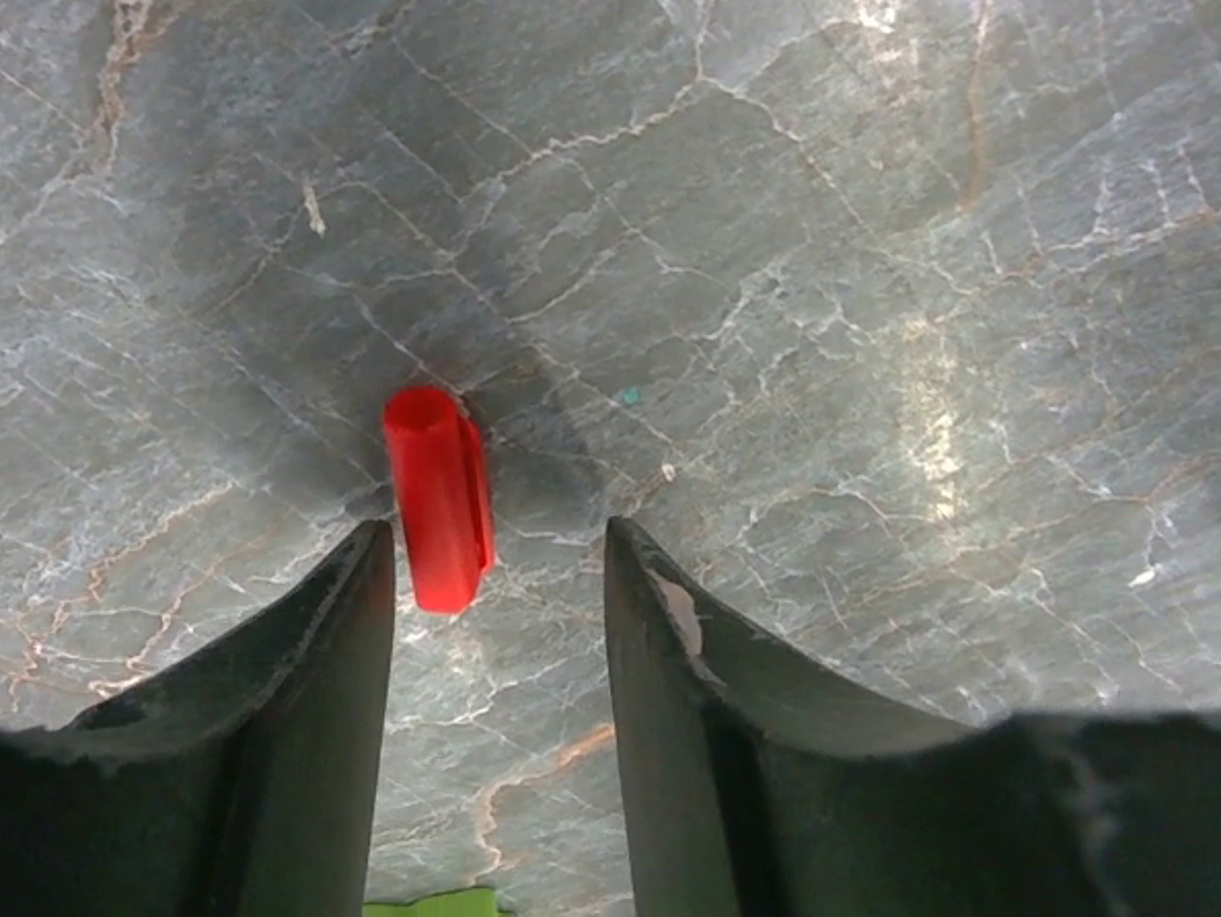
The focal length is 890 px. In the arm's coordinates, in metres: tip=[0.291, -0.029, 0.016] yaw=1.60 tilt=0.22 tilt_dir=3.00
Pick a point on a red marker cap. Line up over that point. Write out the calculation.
Red marker cap: pixel (440, 498)
Where the gripper would land: (497, 532)
Gap right in the picture ≈ -0.009 m
Gap up in the picture ≈ 0.013 m
Picture right, in the arm's axes = (cos(yaw), sin(yaw)) = (cos(1.60), sin(1.60)) = (-0.029, 1.000)
Picture up, in the arm's axes = (-sin(yaw), cos(yaw)) = (-1.000, -0.029)
Move = gap right · picture right + gap up · picture up = -0.009 · (-0.029, 1.000) + 0.013 · (-1.000, -0.029) = (-0.013, -0.009) m
New position = tip + move = (0.291, -0.029) + (-0.013, -0.009) = (0.278, -0.038) m
Distance to move = √((-0.013)² + (-0.009)²) = 0.016 m
Lined up already (within 0.02 m)? 0.016 < 0.02, so yes
